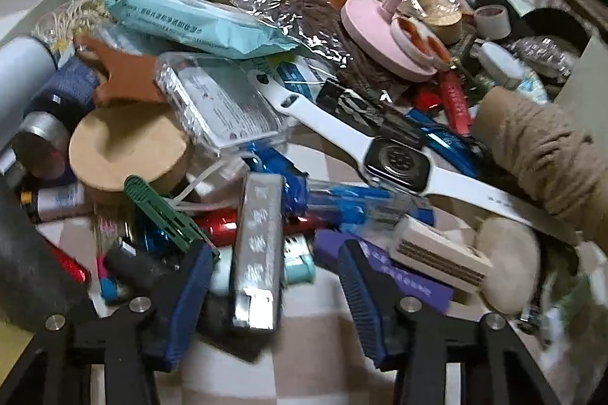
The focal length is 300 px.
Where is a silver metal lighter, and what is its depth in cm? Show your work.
Position in the image: (257, 258)
Endpoints: (234, 249), (283, 254)
Size in the image = sqrt((283 - 234)^2 + (254 - 249)^2) = 49 px
Physical size: about 2.0 cm
Depth = focal length * physical size / size in the image = 300 * 2.0 / 49 = 12.2 cm
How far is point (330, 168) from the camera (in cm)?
17.4
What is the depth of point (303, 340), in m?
0.112
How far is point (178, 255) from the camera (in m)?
0.124
